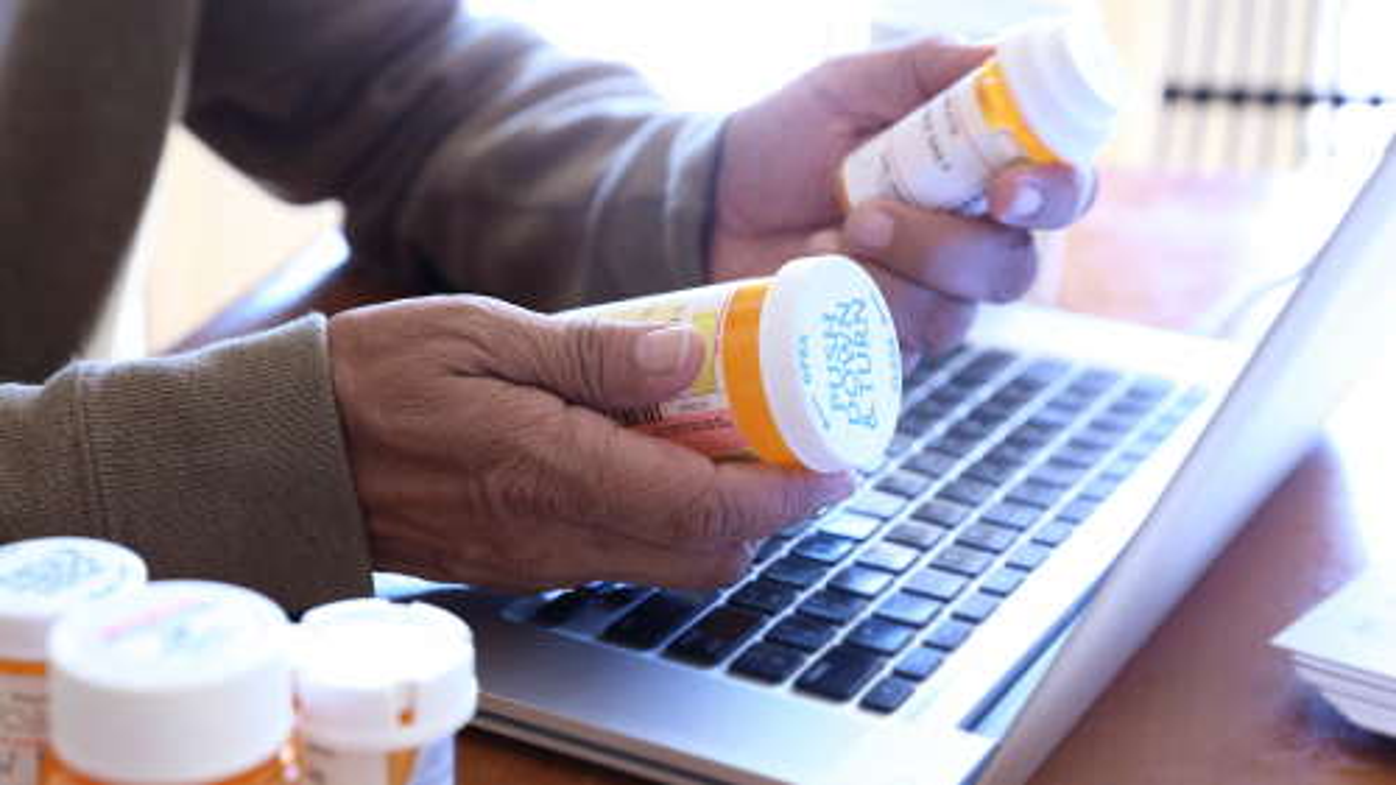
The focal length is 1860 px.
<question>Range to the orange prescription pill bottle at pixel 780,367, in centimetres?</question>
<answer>37.9</answer>
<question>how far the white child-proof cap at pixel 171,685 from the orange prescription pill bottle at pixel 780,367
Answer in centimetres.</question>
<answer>14.7</answer>
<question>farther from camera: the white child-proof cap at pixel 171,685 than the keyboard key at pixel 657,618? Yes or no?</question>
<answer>No.</answer>
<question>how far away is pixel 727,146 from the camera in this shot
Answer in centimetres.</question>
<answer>62.0</answer>
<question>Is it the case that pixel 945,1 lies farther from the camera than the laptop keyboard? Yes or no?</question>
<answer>Yes.</answer>
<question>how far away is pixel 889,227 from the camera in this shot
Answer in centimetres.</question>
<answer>52.0</answer>
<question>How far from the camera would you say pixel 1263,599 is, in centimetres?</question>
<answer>48.0</answer>
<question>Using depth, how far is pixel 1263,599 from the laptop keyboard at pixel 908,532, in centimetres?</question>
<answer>9.3</answer>
